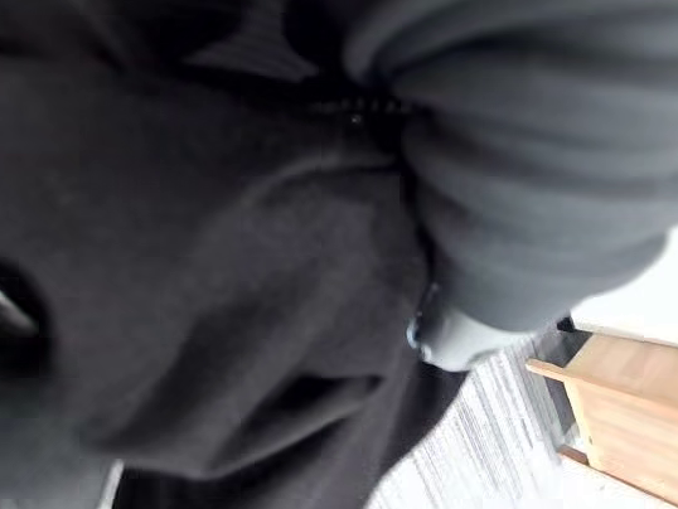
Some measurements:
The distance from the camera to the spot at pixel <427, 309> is 8.7cm.
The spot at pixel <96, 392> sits 6.6cm from the camera.
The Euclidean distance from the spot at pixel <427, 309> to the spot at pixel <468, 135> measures 4.2cm.
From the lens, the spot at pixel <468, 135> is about 5.8cm away.
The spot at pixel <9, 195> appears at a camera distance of 5.9cm.
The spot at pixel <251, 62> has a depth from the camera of 7.3cm.
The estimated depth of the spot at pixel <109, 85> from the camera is 5.9cm.
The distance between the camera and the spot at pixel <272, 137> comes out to 6.4cm.
